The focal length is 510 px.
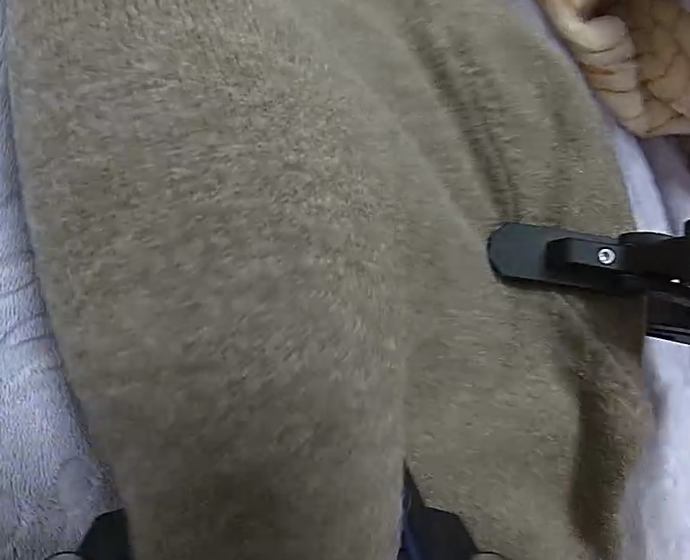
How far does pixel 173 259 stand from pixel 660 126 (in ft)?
1.326

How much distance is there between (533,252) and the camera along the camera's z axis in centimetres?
21.2

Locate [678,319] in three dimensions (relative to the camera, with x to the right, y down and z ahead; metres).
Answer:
(0.176, 0.016, 0.225)

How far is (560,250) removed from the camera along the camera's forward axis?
0.203 meters

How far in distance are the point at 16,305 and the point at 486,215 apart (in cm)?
18.7

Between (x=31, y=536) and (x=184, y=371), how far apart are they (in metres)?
0.079

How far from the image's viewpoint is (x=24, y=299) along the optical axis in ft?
0.383

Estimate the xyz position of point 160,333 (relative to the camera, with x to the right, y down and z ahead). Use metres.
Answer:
(-0.033, 0.009, 0.087)

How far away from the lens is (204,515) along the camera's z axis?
3.29 inches

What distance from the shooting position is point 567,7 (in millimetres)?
300

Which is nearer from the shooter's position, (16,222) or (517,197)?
(16,222)

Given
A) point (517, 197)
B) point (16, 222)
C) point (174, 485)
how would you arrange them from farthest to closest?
point (517, 197), point (16, 222), point (174, 485)

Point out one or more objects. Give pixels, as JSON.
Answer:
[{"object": "olive-brown knit sweater", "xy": [240, 169]}, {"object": "cream ribbed knit", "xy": [645, 46]}]

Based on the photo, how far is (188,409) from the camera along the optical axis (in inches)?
3.39

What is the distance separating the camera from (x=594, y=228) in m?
0.233

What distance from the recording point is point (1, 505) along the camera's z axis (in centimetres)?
10.3

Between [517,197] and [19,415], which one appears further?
[517,197]
